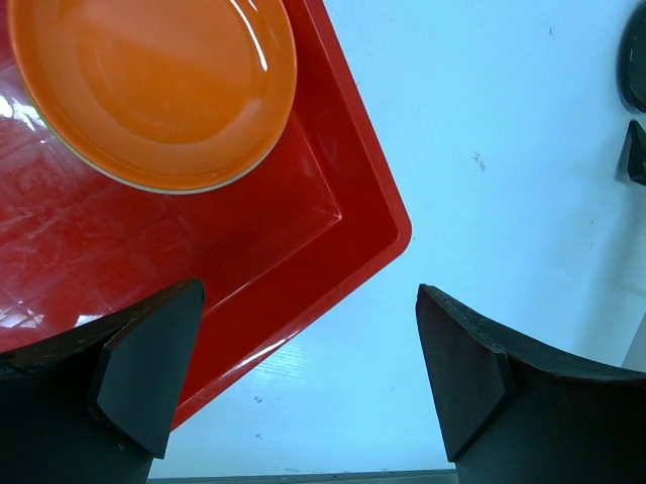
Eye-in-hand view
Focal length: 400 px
The spot at pixel (288, 344) vs the spot at pixel (139, 281), which is nearer the lens? -> The spot at pixel (139, 281)
If you measured straight from the spot at pixel (94, 248) to the spot at pixel (61, 153) with a ruler, what would you get? No need to be exact. -> 7 cm
Give the 3D distance separating the spot at pixel (44, 148) and the spot at pixel (288, 344). No need to be exact. -> 25 cm
the depth at the spot at pixel (44, 148)? No need to be exact. -> 25 cm
How far away does the spot at pixel (274, 114) sit from the point where this was shot? No need to be exact. -> 26 cm
